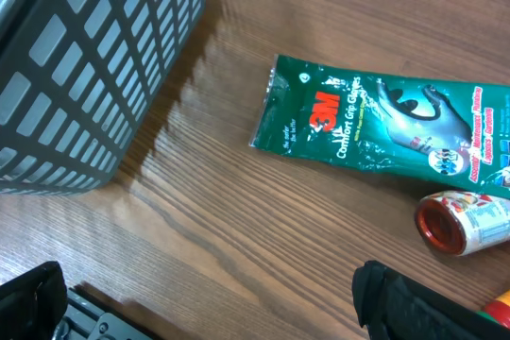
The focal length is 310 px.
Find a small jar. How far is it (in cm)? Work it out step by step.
Pixel: (464, 220)
Opposite edges: (465, 192), (465, 254)
Apparent span = 254 - 192 = 62 px
Physical span: about 6.2 cm
Distance from the camera = focal length * physical span / apparent span = 310 * 6.2 / 62 = 31.0 cm
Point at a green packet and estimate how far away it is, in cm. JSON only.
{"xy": [426, 128], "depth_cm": 34.1}
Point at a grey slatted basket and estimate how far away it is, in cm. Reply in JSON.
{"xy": [48, 105], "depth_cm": 18.5}
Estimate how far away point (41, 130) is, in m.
0.190
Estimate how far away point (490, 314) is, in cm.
32.3
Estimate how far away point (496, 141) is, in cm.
31.5
